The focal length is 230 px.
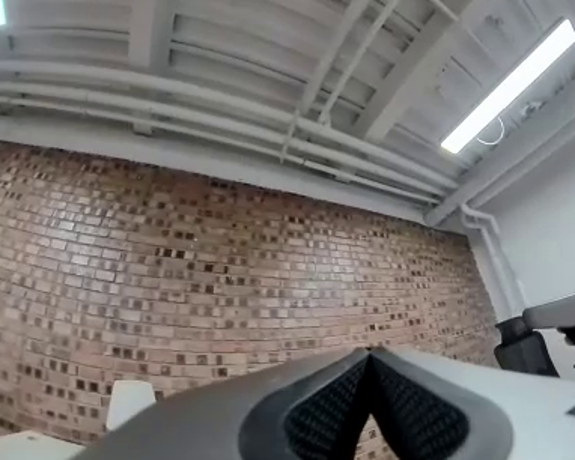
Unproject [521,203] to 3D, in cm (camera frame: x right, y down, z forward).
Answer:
(238.4, -30.8, 155.3)

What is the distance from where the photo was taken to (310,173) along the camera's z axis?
6.247 ft

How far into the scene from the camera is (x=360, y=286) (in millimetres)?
1485

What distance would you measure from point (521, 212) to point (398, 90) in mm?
1880

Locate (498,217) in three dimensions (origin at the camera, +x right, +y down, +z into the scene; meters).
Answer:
(2.288, -0.164, 1.799)

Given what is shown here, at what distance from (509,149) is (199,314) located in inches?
103.94

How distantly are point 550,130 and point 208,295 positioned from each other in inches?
106.28

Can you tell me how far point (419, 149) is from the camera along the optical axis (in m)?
1.93

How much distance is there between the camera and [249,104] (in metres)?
1.30

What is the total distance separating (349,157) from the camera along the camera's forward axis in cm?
158.4

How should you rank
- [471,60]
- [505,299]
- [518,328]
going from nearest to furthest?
[518,328] → [471,60] → [505,299]

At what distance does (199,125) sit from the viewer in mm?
1537

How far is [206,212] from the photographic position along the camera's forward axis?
1435 mm

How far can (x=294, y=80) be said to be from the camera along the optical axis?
4.893 ft

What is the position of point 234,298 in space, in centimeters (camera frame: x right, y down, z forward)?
(-29.6, 36.3, 122.3)

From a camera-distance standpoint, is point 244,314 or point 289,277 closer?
point 244,314

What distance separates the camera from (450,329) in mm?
1489

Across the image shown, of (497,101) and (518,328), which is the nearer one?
(497,101)

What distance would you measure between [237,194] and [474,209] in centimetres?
215.6

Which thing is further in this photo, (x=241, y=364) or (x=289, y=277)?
(x=289, y=277)

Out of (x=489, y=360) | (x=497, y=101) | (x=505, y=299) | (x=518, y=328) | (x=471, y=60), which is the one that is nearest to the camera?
(x=497, y=101)

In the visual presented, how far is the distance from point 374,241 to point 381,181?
0.70m

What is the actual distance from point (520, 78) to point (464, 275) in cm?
194.0
